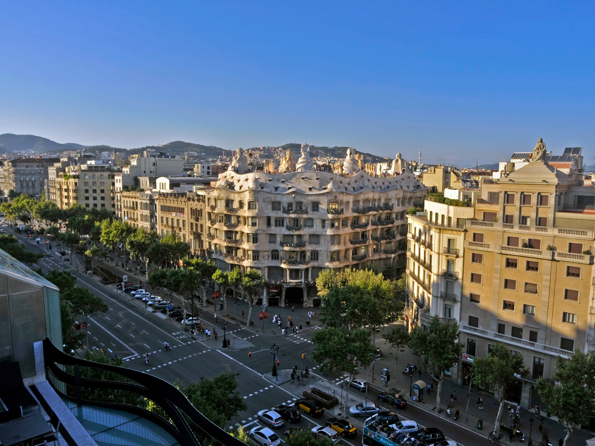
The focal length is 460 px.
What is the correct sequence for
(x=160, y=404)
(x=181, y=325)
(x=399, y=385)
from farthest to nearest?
(x=181, y=325) → (x=399, y=385) → (x=160, y=404)

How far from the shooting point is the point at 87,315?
214 feet

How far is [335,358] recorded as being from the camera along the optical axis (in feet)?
142

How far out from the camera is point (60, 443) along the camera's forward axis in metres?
13.3

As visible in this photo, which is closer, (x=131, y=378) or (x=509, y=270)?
(x=131, y=378)

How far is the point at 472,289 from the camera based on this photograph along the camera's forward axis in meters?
50.2

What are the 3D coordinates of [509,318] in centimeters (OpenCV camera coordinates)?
(2194, 993, 4714)

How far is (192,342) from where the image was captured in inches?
2399

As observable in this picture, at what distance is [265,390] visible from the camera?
156 ft

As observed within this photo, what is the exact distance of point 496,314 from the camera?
158 ft

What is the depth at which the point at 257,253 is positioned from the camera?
79.2 m

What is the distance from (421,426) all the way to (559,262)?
20566 mm

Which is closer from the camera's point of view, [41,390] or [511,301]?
[41,390]

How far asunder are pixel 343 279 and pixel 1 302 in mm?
56050

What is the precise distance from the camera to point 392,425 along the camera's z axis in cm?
3889

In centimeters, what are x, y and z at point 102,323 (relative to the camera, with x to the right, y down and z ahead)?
(-2838, 1467, 6785)

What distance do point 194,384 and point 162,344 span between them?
93.1ft

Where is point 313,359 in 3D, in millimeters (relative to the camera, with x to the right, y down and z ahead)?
(1547, 13021, 43910)

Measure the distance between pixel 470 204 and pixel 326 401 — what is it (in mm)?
27223

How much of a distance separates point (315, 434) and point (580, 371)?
70.9ft

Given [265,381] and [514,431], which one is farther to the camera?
[265,381]

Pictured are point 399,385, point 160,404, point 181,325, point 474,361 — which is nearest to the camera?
point 160,404

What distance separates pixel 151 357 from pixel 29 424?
147 feet
